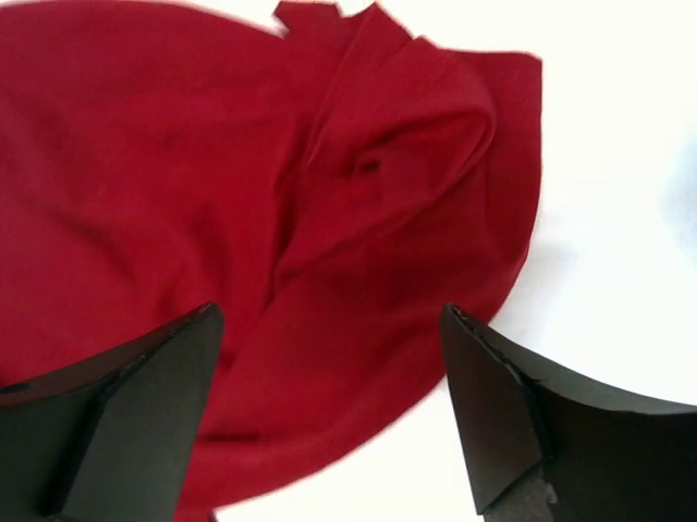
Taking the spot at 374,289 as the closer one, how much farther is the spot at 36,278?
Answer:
7.0 cm
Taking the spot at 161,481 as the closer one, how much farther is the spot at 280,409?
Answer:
16.3 cm
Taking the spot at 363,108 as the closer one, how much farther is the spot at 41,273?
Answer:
9.2 cm
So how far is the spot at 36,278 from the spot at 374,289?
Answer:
24.2 cm
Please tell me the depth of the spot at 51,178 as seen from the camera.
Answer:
27.3 cm
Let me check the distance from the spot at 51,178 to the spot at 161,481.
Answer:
25.0 cm
